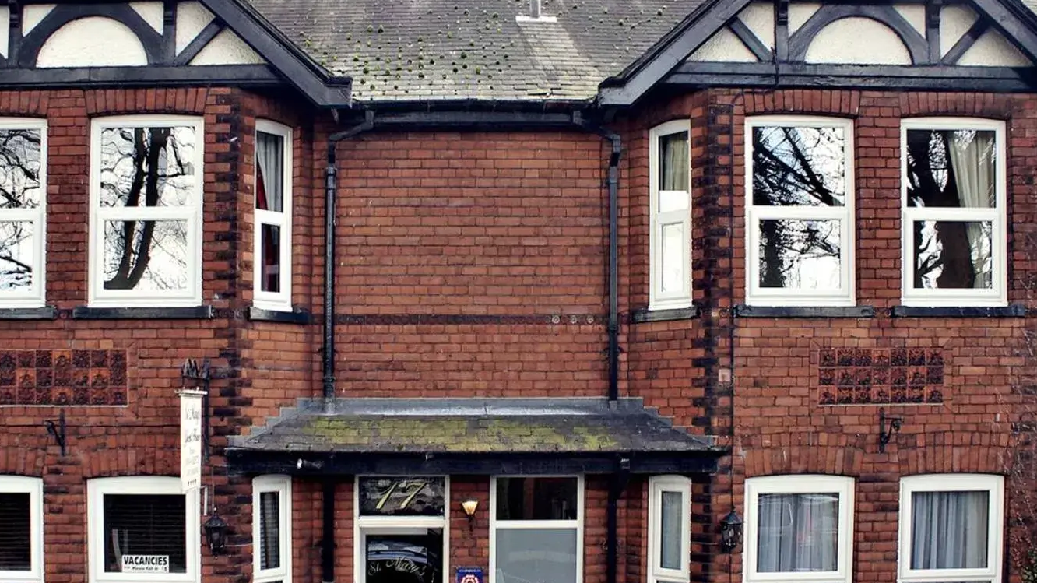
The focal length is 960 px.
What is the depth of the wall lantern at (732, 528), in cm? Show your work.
Edges: (731, 509), (731, 552)
Real span ~ 38.2 cm
Span in pixels = 552 - 509 = 43 px
Distance = focal length * real span / span in pixels = 960 * 38.2 / 43 = 852.8 cm
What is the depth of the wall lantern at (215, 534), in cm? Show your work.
Edges: (210, 514), (223, 550)
Real span ~ 34.7 cm
Span in pixels = sqrt((223 - 210)**2 + (550 - 514)**2) = 38 px
Distance = focal length * real span / span in pixels = 960 * 34.7 / 38 = 876.6 cm
